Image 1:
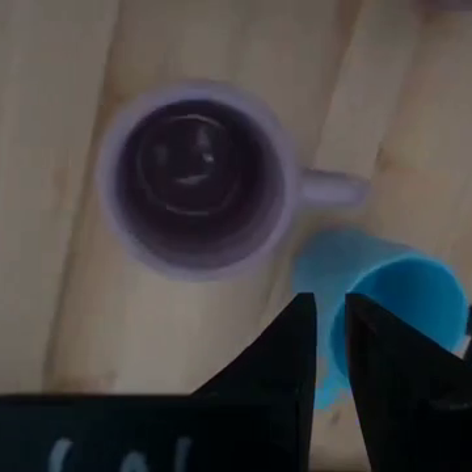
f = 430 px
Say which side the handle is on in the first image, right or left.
right
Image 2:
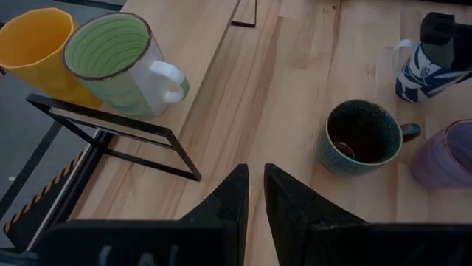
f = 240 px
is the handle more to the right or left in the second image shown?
left
